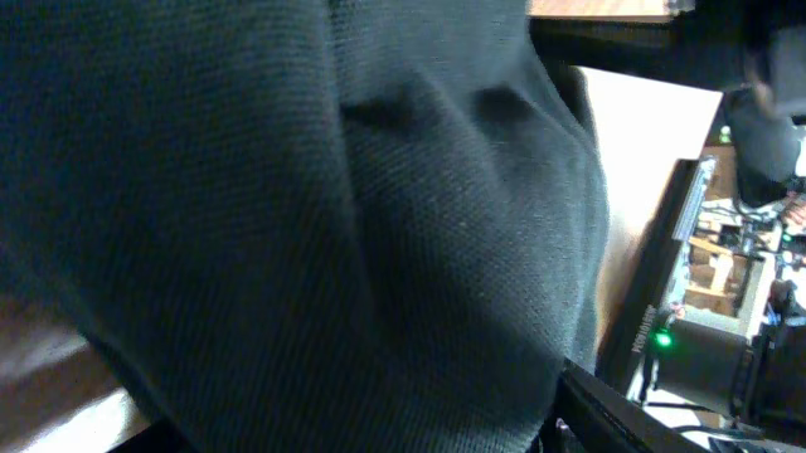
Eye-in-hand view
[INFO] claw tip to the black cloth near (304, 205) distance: 2 inches.
